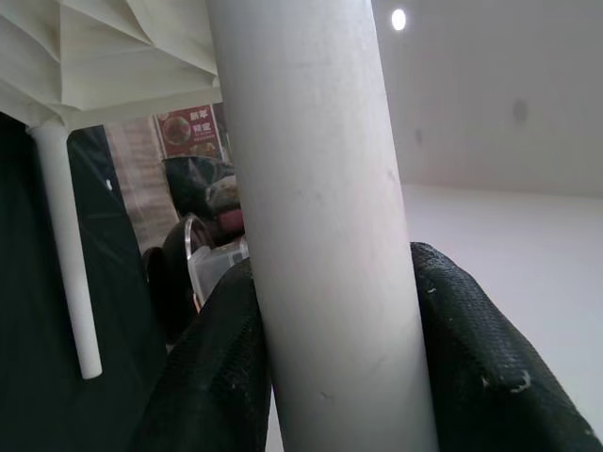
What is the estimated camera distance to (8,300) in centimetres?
45.7

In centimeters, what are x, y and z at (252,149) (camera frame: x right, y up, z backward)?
(-0.9, 1.3, -6.5)

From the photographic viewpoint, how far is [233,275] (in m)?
0.08

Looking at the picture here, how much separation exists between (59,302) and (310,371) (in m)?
0.60

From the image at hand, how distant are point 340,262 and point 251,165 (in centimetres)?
2.2

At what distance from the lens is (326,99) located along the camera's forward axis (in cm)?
6.3

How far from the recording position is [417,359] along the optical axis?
69mm

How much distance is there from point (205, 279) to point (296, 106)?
0.96 meters

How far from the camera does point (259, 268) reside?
71 millimetres

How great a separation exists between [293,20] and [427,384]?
6.7cm

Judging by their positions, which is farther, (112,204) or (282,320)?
(112,204)

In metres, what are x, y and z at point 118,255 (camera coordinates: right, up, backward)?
(-0.402, -0.062, -0.824)

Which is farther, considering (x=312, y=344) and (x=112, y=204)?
(x=112, y=204)

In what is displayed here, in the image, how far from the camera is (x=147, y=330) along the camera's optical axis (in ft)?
2.79

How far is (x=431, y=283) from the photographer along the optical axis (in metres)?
0.07

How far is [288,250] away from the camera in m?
0.07

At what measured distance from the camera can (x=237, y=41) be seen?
6.4cm

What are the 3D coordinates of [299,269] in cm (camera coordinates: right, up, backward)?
(-0.1, -0.7, -6.6)

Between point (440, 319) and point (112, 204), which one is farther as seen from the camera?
point (112, 204)

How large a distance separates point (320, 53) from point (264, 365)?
0.06 m
